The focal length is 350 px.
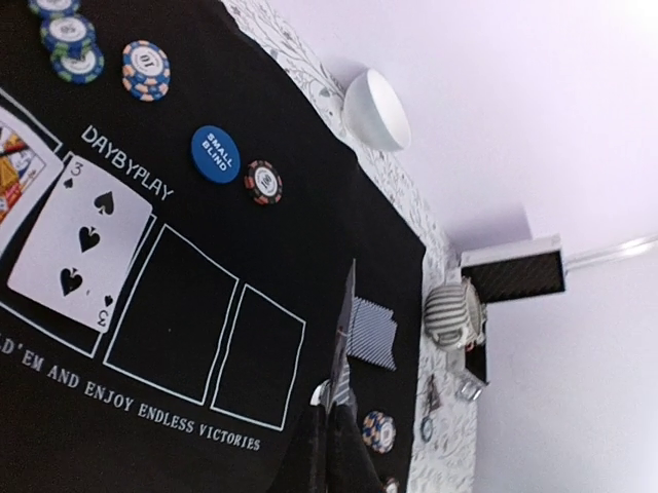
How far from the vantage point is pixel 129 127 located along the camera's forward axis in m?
0.199

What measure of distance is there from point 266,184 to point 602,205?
0.713 m

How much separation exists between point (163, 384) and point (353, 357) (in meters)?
0.205

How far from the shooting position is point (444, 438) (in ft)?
1.620

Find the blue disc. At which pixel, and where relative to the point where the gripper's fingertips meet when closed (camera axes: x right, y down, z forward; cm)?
(215, 154), offset (-8.5, -11.9, 16.1)

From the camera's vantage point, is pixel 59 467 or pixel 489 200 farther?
pixel 489 200

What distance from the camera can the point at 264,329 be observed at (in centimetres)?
25.7

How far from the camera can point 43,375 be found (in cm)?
12.4

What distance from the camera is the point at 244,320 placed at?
244 millimetres

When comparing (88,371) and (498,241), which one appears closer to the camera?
(88,371)

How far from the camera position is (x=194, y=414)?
19.0 cm

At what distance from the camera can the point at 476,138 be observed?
1.732 ft

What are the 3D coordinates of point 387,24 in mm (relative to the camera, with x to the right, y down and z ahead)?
(81, -288, 398)

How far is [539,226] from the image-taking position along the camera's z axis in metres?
0.681

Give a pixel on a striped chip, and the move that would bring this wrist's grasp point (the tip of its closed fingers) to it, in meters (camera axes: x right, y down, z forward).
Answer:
(263,182), offset (-0.053, -0.102, 0.197)

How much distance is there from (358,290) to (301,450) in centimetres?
31.3

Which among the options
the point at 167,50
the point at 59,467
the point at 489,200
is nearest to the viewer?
the point at 59,467

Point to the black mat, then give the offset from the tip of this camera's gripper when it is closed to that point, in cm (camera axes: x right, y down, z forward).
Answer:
(308, 236), offset (-1.6, -5.7, 23.7)

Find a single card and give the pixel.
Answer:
[344, 329]

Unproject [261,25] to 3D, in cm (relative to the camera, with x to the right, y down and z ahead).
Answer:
(-7.7, -25.9, 35.9)

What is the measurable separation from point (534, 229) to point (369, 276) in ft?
1.662
